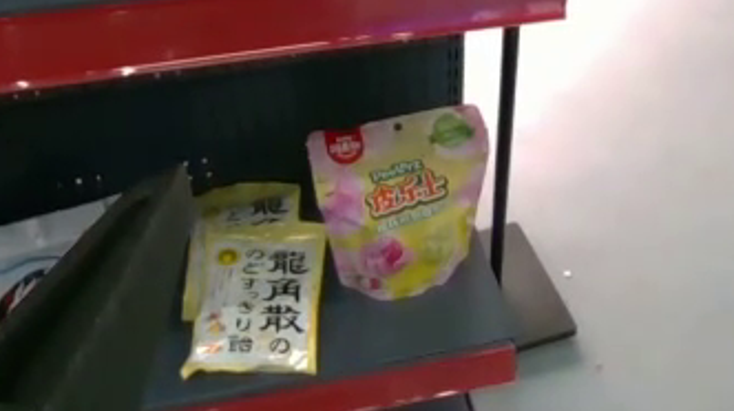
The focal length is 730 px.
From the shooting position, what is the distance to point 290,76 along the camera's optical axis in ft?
2.748

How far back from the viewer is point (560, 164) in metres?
1.742

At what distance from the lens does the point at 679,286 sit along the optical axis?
4.884ft

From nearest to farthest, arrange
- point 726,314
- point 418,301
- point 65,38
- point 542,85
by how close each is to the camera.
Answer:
point 65,38 < point 418,301 < point 726,314 < point 542,85

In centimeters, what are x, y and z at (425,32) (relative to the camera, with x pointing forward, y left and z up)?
(44.1, -3.7, 10.4)

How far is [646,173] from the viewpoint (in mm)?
1713

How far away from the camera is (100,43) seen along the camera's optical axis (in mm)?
418

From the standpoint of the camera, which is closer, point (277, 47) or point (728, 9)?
point (277, 47)

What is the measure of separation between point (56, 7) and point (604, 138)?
1.591 m

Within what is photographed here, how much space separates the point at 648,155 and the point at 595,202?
22.5cm

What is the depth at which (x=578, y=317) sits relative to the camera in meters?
1.441

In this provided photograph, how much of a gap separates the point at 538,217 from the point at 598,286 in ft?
0.703

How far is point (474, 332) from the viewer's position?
0.752m

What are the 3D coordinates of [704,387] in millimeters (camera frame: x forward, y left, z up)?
(1321, -633, -342)

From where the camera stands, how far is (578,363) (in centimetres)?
136.7

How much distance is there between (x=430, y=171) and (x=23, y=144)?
46.6 cm

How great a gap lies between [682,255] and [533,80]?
25.54 inches

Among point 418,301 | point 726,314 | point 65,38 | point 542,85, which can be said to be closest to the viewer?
point 65,38

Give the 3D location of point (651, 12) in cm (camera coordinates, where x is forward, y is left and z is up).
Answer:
(217.8, -86.9, 58.7)

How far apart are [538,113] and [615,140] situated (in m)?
0.208

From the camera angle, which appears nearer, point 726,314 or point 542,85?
point 726,314

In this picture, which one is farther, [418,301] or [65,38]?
[418,301]

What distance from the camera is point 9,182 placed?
0.870 metres
